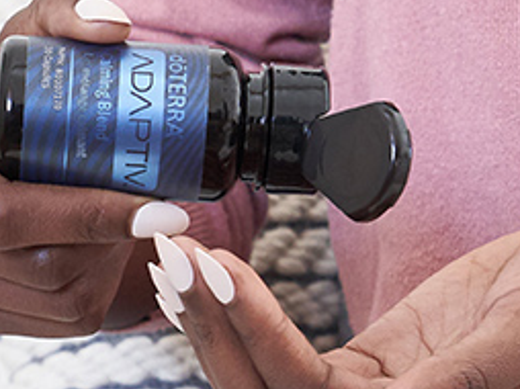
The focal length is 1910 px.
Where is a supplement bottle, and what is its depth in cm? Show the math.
Location: (189, 125)
Endpoints: (1, 101), (410, 154)
Apparent size = sqrt((410 - 1)^2 + (154 - 101)^2) = 412 px
Physical size: about 11.9 cm
Depth = focal length * physical size / apparent size = 1910 * 11.9 / 412 = 55.2 cm
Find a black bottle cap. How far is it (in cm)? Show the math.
Location: (359, 158)
Endpoints: (347, 213), (373, 103)
Apparent size = sqrt((373 - 347)^2 + (213 - 103)^2) = 113 px
Physical size: about 3.3 cm
Depth = focal length * physical size / apparent size = 1910 * 3.3 / 113 = 55.8 cm
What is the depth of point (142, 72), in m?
0.550
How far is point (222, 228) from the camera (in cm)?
75.7
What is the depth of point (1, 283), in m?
0.625
